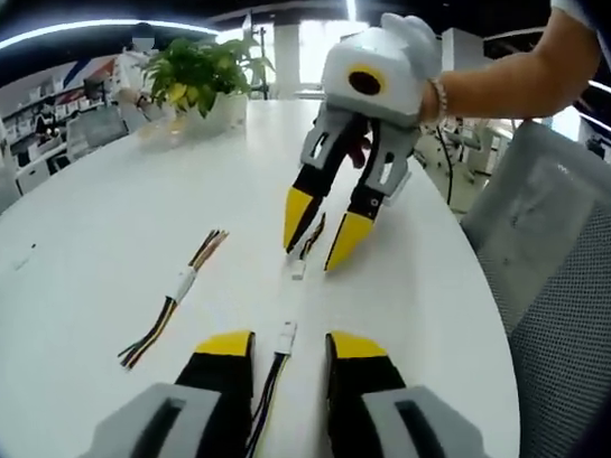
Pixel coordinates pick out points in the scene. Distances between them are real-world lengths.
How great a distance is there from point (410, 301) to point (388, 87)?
0.512 feet

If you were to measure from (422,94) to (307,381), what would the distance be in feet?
0.67

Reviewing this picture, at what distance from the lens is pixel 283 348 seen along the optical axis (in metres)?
0.13

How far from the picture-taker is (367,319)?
0.15 m

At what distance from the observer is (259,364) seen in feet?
0.41

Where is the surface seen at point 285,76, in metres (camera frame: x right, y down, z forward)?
(-0.382, -3.108, 4.100)

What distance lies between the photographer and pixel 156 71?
0.46 meters

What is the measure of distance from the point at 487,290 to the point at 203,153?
1.769 feet

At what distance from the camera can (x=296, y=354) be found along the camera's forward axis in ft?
0.43

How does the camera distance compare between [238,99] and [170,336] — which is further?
[238,99]

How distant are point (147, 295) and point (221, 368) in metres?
0.14

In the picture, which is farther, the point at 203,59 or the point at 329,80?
the point at 203,59

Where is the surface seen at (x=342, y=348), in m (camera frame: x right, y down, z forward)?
(0.016, 0.050, 0.089)

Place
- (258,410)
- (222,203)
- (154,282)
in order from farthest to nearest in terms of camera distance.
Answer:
(222,203) > (154,282) > (258,410)

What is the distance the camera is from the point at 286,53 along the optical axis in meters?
3.88

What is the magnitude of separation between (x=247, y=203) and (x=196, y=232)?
0.08 metres

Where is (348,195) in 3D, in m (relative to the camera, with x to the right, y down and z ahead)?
(0.056, -0.044, 0.304)

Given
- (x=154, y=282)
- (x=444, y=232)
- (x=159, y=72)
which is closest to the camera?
(x=154, y=282)

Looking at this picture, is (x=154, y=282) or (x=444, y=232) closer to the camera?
(x=154, y=282)

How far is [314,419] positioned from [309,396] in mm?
15

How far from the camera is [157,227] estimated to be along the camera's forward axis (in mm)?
236

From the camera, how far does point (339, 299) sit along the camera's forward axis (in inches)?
6.64

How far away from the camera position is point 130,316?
0.14 metres
